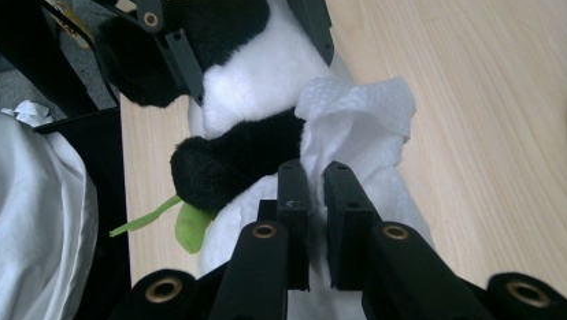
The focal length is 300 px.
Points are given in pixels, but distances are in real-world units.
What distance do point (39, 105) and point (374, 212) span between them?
128.8 centimetres

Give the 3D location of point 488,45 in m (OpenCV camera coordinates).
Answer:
(0.207, -0.116, 0.301)

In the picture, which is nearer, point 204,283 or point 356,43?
point 204,283

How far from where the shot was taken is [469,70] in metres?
0.29

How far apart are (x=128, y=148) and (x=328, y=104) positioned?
236 mm

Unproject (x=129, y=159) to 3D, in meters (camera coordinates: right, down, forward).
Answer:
(-0.139, -0.001, 0.267)

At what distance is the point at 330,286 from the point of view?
0.08 m

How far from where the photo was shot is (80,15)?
1163 millimetres

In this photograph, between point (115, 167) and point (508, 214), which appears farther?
point (115, 167)

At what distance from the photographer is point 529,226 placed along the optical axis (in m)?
0.24

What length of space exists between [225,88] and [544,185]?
28.1 cm

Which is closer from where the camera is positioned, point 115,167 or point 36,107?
point 115,167

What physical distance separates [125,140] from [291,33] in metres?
0.20

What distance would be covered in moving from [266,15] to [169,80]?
54 mm

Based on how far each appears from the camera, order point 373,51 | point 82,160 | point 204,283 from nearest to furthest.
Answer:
point 204,283 → point 373,51 → point 82,160

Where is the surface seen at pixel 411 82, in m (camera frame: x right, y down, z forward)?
(0.124, -0.075, 0.288)

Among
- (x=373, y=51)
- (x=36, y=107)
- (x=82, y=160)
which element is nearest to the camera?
(x=373, y=51)

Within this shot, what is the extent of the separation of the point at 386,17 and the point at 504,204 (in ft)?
0.70

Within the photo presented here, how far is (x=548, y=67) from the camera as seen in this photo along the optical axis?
29.1cm

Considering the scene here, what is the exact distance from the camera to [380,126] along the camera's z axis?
104 mm

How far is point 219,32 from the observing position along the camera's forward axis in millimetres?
130

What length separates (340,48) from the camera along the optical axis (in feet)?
0.99

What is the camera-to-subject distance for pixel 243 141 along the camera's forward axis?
0.14m
